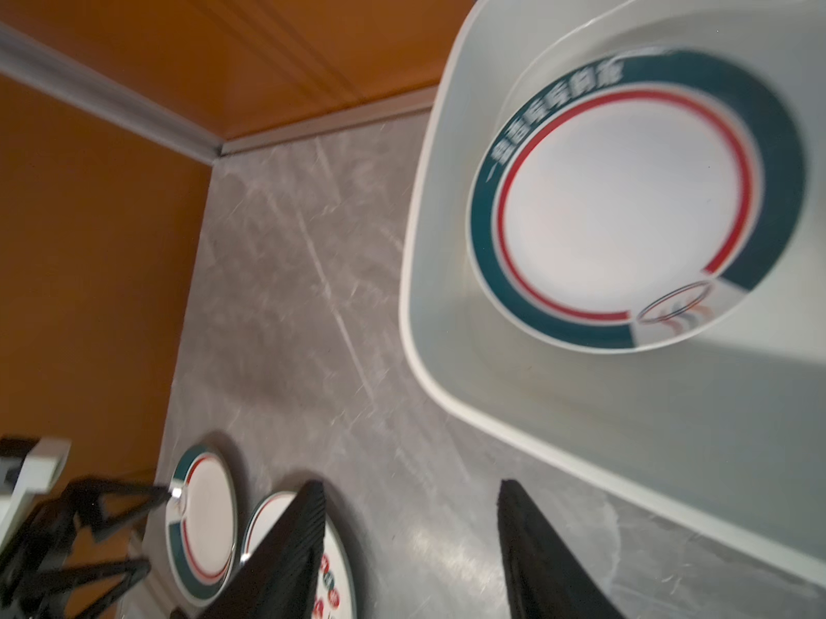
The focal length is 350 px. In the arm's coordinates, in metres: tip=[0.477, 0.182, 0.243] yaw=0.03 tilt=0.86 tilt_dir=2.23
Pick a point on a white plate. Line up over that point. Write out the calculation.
White plate: pixel (334, 589)
Where the gripper would land: (566, 412)
Offset right in the image ~ -0.253 m
Offset up in the image ~ -0.191 m
Image right, in the arm's axes = (cos(yaw), sin(yaw)) = (cos(0.03), sin(0.03)) = (1.000, 0.030)
Image up, in the arm's axes = (-sin(yaw), cos(yaw)) = (-0.030, 1.000)
Move = offset right * image right + offset up * image up = -0.253 * (1.000, 0.030) + (-0.191) * (-0.030, 1.000) = (-0.247, -0.199) m
New position = tip + move = (0.477, 0.182) + (-0.247, -0.199) = (0.230, -0.017) m
Length of the move = sqrt((-0.247)**2 + (-0.199)**2) = 0.317 m
Already lined up (within 0.02 m)? 0.317 >= 0.02, so no
